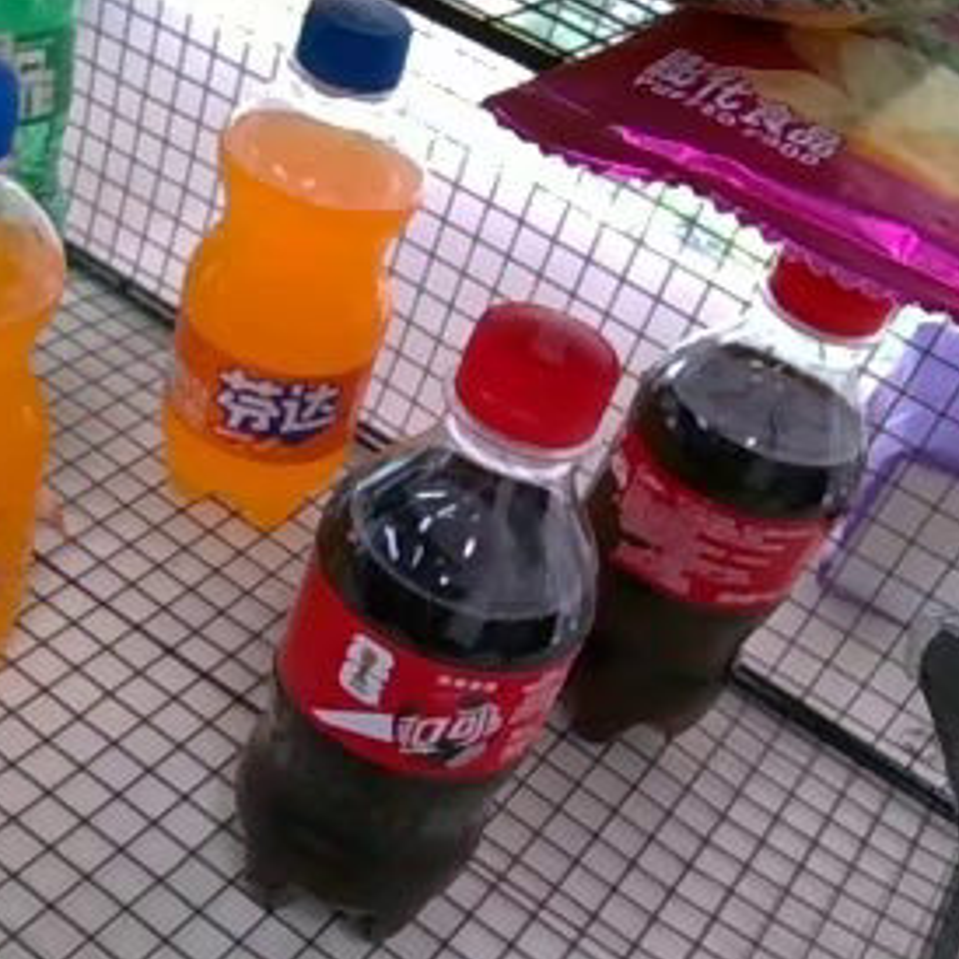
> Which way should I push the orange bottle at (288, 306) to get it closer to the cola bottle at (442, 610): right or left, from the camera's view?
right
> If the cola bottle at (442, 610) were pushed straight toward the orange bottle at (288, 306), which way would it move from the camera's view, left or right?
left
